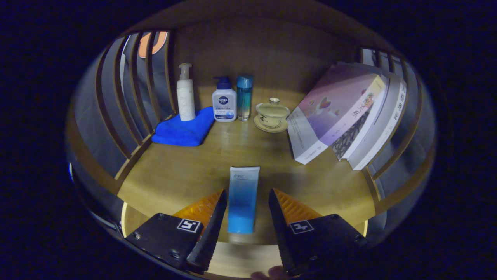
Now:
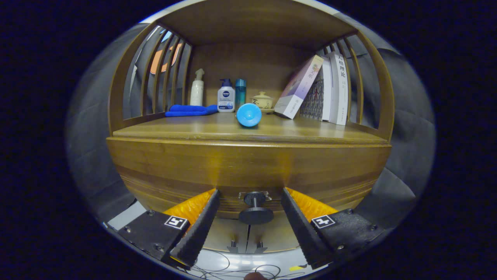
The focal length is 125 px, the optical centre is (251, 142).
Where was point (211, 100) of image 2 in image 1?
[206, 101]
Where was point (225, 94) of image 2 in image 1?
[222, 100]
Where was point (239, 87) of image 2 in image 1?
[242, 89]
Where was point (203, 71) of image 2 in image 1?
[190, 65]
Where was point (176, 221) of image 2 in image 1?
on the gripper
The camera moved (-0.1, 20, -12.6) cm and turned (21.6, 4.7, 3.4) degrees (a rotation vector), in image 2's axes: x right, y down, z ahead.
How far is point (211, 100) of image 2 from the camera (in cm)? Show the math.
In image 1: (206, 101)
Lens distortion: too large to triangulate
Depth by eye ≈ 46.9 cm
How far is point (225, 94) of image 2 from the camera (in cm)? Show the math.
In image 1: (222, 100)
Lens distortion: too large to triangulate
Depth by eye ≈ 41.9 cm
